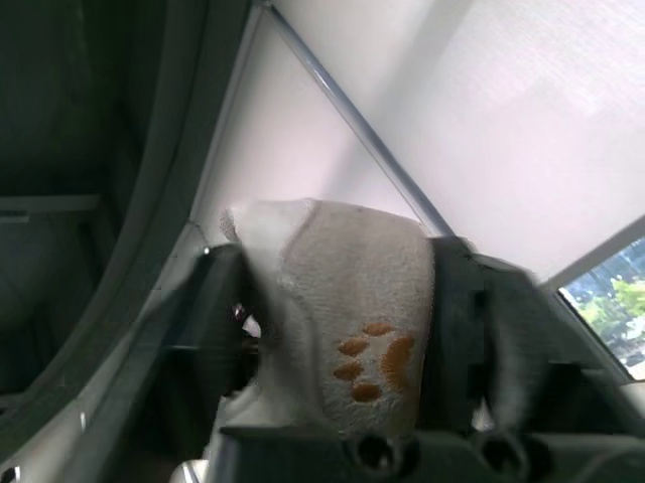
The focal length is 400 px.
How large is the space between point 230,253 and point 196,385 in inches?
1.20

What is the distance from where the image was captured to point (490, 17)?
0.747 metres

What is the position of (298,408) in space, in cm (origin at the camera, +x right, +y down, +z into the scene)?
(-0.5, 3.3, 7.7)

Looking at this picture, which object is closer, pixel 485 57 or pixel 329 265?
pixel 329 265

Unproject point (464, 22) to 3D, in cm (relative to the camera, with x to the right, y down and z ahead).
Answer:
(27.9, -43.1, 77.9)

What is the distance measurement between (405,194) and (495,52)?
13.68 inches

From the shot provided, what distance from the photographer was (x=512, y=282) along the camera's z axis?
0.250 ft

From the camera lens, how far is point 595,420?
0.217 feet

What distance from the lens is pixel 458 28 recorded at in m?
0.788

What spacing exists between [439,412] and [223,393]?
3.9 cm

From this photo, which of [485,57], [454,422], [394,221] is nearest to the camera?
[454,422]

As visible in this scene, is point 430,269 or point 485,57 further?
point 485,57

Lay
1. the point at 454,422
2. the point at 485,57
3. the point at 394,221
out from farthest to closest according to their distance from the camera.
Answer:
the point at 485,57, the point at 394,221, the point at 454,422

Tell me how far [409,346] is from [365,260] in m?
0.020

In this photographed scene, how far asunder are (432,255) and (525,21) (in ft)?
2.684

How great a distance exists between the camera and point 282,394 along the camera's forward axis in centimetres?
8.0

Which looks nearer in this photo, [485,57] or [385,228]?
[385,228]

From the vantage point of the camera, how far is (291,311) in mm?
79

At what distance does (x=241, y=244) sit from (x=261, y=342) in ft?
0.077

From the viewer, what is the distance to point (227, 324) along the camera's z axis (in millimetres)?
77

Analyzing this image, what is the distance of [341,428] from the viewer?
0.072 metres

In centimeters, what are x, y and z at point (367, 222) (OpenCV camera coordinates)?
(1.0, -0.4, 9.3)

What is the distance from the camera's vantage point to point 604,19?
63.6 centimetres
